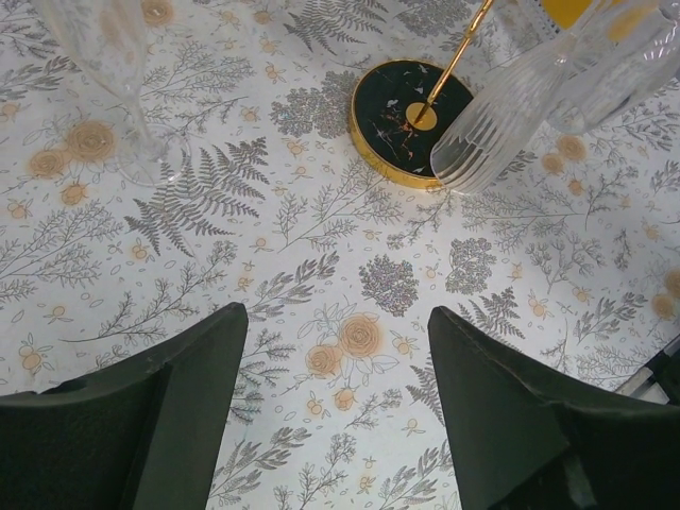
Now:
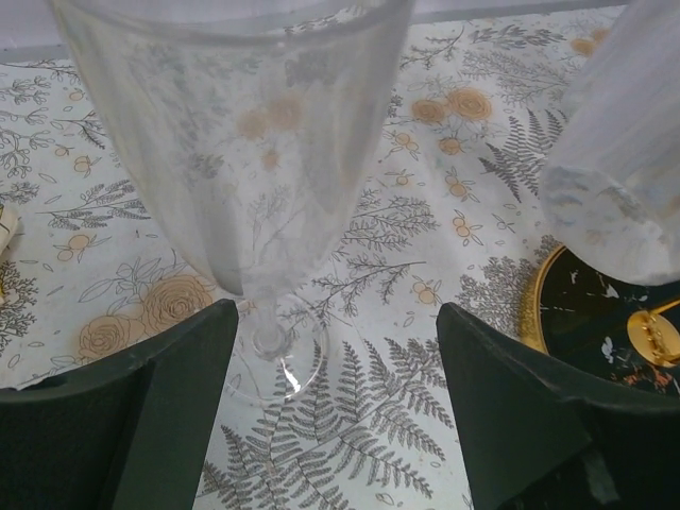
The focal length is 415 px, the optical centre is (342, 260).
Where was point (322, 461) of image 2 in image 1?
[195, 208]
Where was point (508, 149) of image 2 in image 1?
[304, 15]
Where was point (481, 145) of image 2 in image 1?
[285, 14]
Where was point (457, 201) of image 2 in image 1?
[268, 55]
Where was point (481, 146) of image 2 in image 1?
[285, 15]
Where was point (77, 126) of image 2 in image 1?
out of view
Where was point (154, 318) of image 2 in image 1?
[76, 148]
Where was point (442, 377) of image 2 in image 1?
[262, 159]
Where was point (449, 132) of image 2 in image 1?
[261, 7]
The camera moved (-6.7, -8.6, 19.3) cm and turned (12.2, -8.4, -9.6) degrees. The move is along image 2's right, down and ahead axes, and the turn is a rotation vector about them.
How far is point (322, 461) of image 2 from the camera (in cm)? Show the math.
In image 1: (195, 208)
Lens distortion: small
Without the rotation = (195, 208) rotated by (-12.2, 8.4, 9.6) degrees = (264, 279)
Parallax in y = 279 - 461 = -182 px
Pixels from centre = 279 - 260 = 19 px
Depth = (focal length × move down - pixels from centre × move ahead) / parallax = (415 × (-8.6) - 19 × 19.3) / (-182) = (-3569 - 366.7) / (-182) = -3935.7 / (-182) = 21.6 cm
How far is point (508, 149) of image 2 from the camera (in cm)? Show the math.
In image 1: (304, 15)
Lens distortion: small
Without the rotation = (304, 15) rotated by (-12.2, 8.4, 9.6) degrees = (396, 124)
Parallax in x = 396 - 508 = -112 px
Pixels from centre = 396 - 342 = 54 px
Depth = (focal length × move right - pixels from centre × move ahead) / parallax = (415 × (-6.7) - 54 × 19.3) / (-112) = (-2780.5 - 1042.2) / (-112) = -3822.7 / (-112) = 34.1 cm
